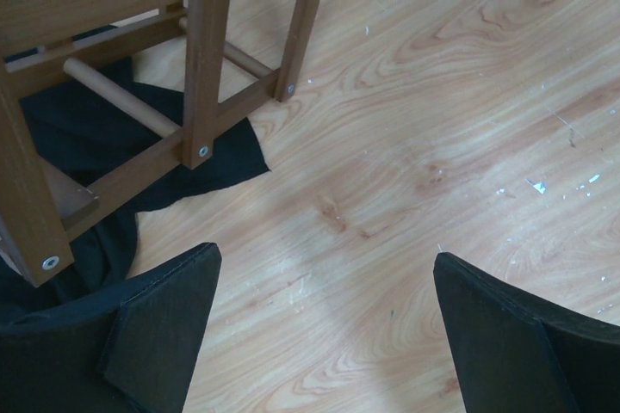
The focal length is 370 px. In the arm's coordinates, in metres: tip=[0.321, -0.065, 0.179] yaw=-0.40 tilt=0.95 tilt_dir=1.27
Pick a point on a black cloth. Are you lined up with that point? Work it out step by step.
Black cloth: pixel (89, 137)
Where the gripper would land if lowered straight down: (355, 245)
Error right in the image ≈ -0.199 m
Error up in the image ≈ 0.080 m
Image right, in the arm's axes = (cos(yaw), sin(yaw)) = (cos(-0.40), sin(-0.40)) = (0.921, -0.389)
Image up, in the arm's axes = (-sin(yaw), cos(yaw)) = (0.389, 0.921)
Move = error right · image right + error up · image up = -0.199 · (0.921, -0.389) + 0.080 · (0.389, 0.921) = (-0.152, 0.151) m
Goal = tip + move = (0.321, -0.065) + (-0.152, 0.151) = (0.169, 0.086) m
Distance to move = √((-0.152)² + 0.151²) = 0.214 m
Lined up (within 0.02 m)? 0.214 ≥ 0.02, so no
